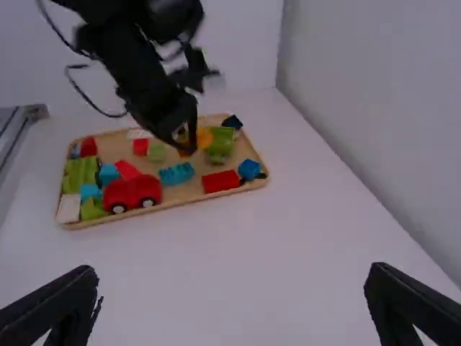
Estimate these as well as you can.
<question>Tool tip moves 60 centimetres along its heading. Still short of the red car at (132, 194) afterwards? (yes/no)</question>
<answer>No.</answer>
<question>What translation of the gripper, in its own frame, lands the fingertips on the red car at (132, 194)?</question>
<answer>Left by 16.6 centimetres, down by 15.7 centimetres, forward by 33.6 centimetres.</answer>
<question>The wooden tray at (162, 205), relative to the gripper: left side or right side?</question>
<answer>Left.</answer>
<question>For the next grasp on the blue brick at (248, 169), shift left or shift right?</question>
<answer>Right.</answer>
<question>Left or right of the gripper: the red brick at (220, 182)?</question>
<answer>Left.</answer>
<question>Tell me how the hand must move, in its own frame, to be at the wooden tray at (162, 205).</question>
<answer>Left by 11.8 centimetres, down by 17.8 centimetres, forward by 33.6 centimetres.</answer>
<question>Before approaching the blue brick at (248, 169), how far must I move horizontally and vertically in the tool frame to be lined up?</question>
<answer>Right by 2.9 centimetres, down by 14.3 centimetres.</answer>
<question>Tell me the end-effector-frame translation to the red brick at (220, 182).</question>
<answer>Left by 2.3 centimetres, down by 15.8 centimetres, forward by 38.1 centimetres.</answer>
